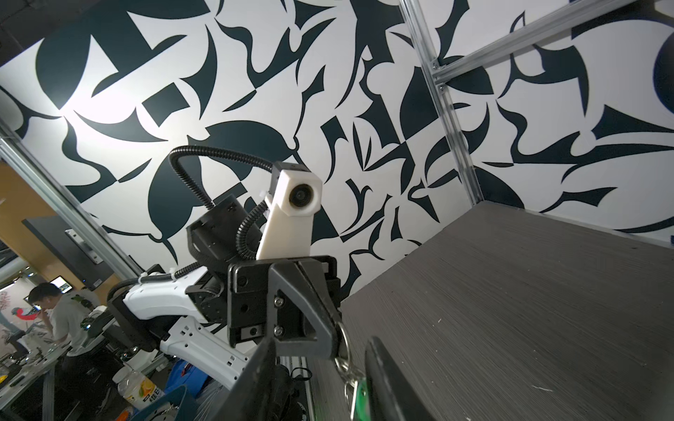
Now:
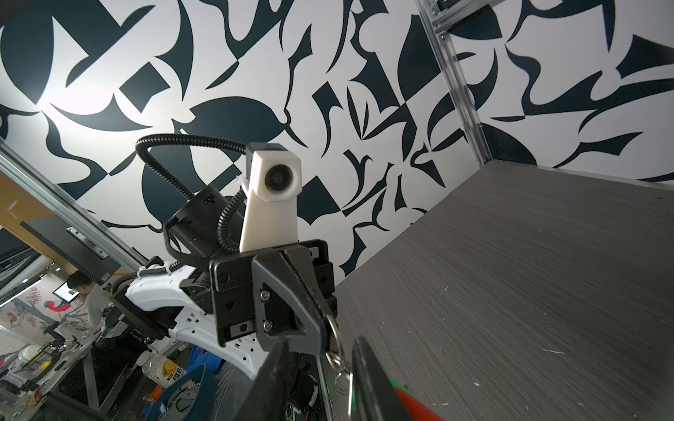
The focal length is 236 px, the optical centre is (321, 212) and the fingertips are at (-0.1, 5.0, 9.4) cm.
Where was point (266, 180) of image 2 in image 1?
[290, 196]
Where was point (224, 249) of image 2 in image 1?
[240, 256]
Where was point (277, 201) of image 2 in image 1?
[297, 216]
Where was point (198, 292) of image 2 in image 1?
[204, 298]
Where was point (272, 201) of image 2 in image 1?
[293, 216]
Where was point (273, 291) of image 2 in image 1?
[288, 297]
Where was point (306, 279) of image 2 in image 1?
[319, 290]
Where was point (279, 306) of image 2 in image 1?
[289, 314]
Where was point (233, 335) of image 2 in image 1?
[243, 338]
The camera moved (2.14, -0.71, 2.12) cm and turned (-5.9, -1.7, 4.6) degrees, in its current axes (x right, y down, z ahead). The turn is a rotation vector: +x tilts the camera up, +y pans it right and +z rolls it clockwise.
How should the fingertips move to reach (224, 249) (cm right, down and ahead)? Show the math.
Match in image 1: (240, 256)
Lens distortion: small
With the camera's turn undone = (240, 256) rotated by (5.9, 1.7, -4.6) degrees = (252, 237)
Disparity in x = 252 − 224 = 28 px
Pixels from centre = 252 − 321 = -69 px
Depth = (focal length × move right − pixels from centre × move ahead) ÷ disparity = (236 × 2.14 − (-69) × 2.12) ÷ 28 = (505.04 − (-146.28)) ÷ 28 = 651.32 ÷ 28 = 23.3 cm
Right of the camera ≈ -9.5 cm
Down from the camera ≈ 3.4 cm
From the fingertips = (right, down, depth) − fingertips = (-9.5, 3.4, 23.3) − (-0.1, 5.0, 9.4) = (-9.4, -1.6, 13.9) cm
Between the fingers? no
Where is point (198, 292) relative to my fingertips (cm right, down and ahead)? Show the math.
Match in image 1: (204, 298)
Lens distortion: small
With the camera's turn undone = (204, 298) rotated by (5.9, 1.7, -4.6) degrees = (222, 279)
Disparity in x = 222 − 198 = 24 px
Pixels from centre = 222 − 321 = -99 px
Depth = (focal length × move right − pixels from centre × move ahead) ÷ disparity = (236 × 2.14 − (-99) × 2.12) ÷ 24 = (505.04 − (-209.88)) ÷ 24 = 714.92 ÷ 24 = 29.8 cm
Right of the camera ≈ -15.5 cm
Down from the camera ≈ 9.4 cm
From the fingertips = (right, down, depth) − fingertips = (-15.5, 9.4, 29.8) − (-0.1, 5.0, 9.4) = (-15.4, 4.4, 20.4) cm
Between the fingers? no
